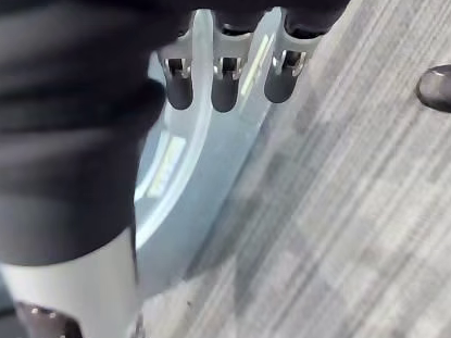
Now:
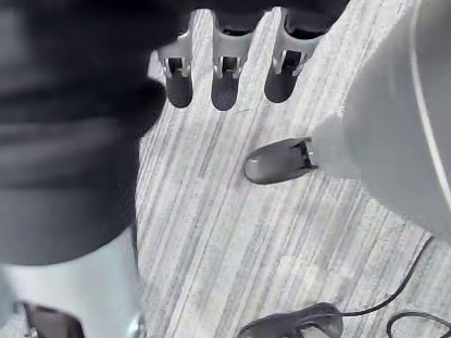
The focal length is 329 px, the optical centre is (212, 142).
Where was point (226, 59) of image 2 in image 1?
on the gripper
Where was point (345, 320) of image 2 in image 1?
out of view
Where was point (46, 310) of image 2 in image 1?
on the gripper
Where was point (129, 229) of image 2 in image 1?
on the gripper
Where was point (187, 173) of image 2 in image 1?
[408, 172]
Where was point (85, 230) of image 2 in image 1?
on the gripper
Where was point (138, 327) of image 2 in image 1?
on the gripper
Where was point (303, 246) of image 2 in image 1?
out of view
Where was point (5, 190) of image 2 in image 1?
on the gripper
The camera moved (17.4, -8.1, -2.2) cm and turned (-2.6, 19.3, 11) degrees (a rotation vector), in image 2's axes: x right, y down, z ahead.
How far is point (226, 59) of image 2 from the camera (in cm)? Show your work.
In image 1: it moves with the camera, so can't triangulate
Depth by eye ≈ 16.8 cm
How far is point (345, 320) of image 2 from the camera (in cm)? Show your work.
In image 1: out of view, so can't triangulate
Depth by eye ≈ 59.3 cm
